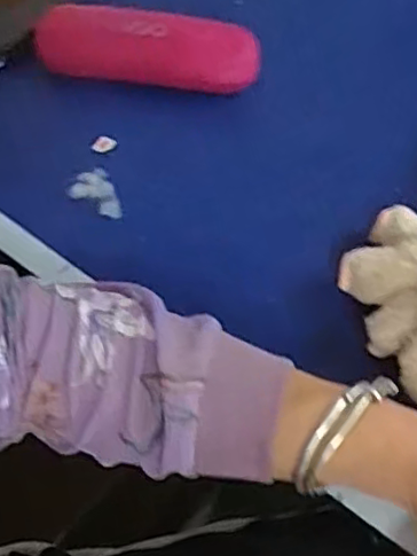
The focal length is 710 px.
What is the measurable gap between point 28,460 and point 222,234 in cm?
46.1

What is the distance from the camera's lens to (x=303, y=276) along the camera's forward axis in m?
0.444

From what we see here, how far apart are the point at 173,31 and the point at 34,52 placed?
9.6 centimetres

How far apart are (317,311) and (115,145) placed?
182mm

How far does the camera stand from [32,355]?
1.153ft

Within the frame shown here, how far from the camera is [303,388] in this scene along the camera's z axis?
1.085 feet

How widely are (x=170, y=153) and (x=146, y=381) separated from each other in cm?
20.5

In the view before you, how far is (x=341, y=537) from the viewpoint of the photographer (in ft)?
1.428

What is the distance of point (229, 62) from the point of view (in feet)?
1.649

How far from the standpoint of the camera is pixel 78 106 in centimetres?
50.7

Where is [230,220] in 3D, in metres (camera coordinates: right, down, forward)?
(0.015, -0.035, 0.464)

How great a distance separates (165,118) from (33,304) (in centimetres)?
19.5

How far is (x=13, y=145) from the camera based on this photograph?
49.7cm

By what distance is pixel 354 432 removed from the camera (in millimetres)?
317

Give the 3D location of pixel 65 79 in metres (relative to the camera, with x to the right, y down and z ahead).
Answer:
(-0.096, -0.133, 0.516)

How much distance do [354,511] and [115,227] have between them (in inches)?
9.02

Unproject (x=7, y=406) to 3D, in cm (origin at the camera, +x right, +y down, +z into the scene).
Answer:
(-9.7, 6.3, 34.8)

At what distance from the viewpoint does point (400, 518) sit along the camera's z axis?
352 mm
